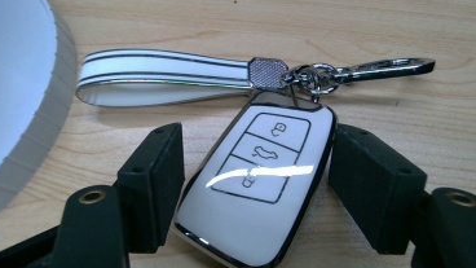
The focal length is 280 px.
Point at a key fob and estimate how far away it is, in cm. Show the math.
Position in the image: (250, 189)
Endpoints: (216, 258), (295, 100)
Span in pixels = sqrt((295 - 216)**2 + (258 - 100)**2) = 177 px
Physical span ~ 6.4 cm
Depth = focal length * physical span / span in pixels = 280 * 6.4 / 177 = 10.1 cm
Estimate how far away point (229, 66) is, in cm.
11.9
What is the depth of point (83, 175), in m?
0.115
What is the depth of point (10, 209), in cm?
11.0
